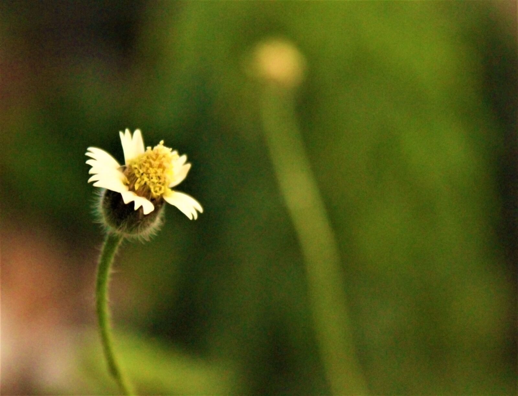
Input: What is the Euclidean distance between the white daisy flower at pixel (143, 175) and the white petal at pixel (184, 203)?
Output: About 0.6 centimetres.
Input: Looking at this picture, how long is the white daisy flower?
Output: About 1.4 centimetres.
